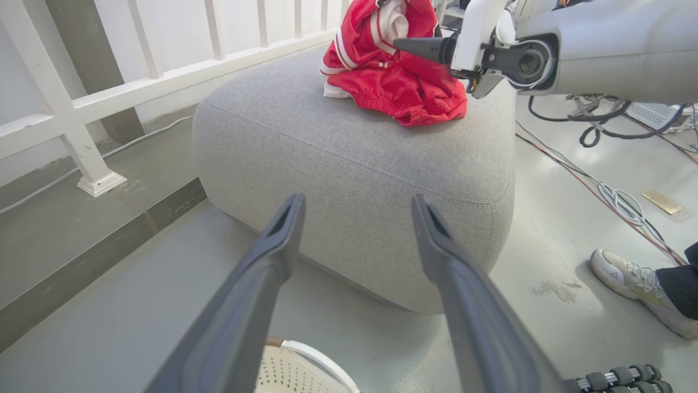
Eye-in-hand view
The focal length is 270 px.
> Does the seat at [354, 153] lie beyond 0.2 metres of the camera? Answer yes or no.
Yes
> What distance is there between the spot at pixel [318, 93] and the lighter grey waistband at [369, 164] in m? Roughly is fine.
Not in the image
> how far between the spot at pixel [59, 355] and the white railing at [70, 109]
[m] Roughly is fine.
~0.42 metres
